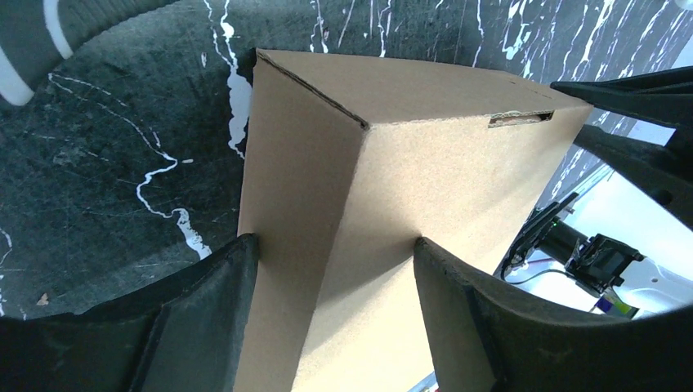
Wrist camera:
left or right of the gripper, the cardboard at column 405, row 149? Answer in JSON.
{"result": "right"}
